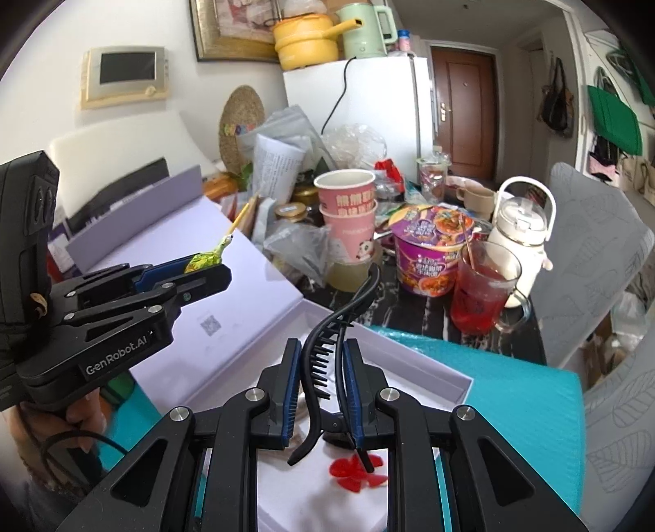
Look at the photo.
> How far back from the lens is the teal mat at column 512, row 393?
20.6 cm.
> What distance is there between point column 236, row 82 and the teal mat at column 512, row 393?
98.3 cm.
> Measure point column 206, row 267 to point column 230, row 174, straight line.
45.1 cm.
